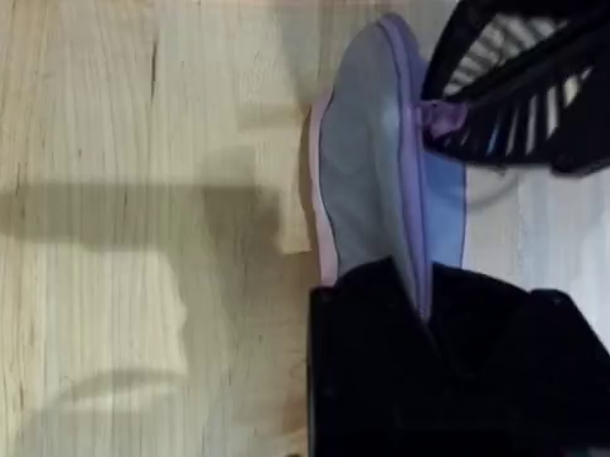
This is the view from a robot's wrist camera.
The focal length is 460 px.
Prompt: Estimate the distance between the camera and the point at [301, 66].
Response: 26.5 cm.

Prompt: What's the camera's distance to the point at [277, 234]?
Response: 25.7 cm.

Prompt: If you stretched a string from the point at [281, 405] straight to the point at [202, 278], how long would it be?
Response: 8.2 cm.

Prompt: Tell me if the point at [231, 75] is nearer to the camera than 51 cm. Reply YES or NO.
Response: YES.

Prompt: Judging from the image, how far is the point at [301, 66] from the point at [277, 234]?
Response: 9.7 cm.

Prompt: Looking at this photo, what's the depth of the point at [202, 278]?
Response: 24.4 cm.

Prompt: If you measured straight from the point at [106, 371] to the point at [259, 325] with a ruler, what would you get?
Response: 8.0 cm.

